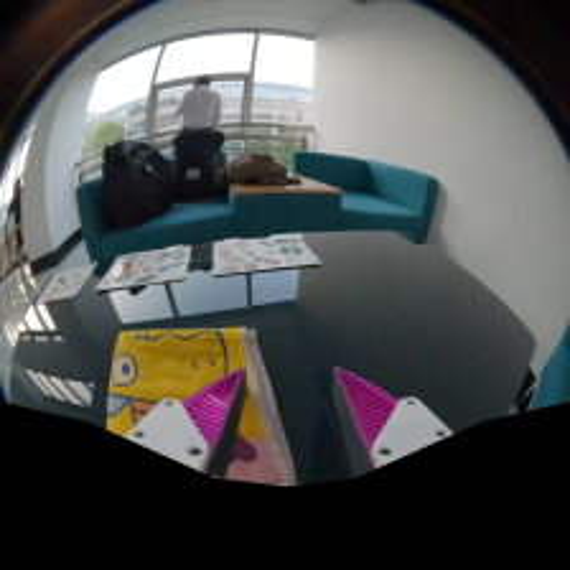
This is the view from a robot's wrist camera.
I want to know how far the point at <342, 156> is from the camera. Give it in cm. About 139.5 cm.
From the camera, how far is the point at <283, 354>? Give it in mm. About 253 mm.
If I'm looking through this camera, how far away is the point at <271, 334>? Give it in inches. About 11.0 in.
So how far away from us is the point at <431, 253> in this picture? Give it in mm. About 543 mm.
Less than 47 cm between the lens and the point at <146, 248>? No.
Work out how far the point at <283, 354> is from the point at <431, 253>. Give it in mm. About 545 mm.
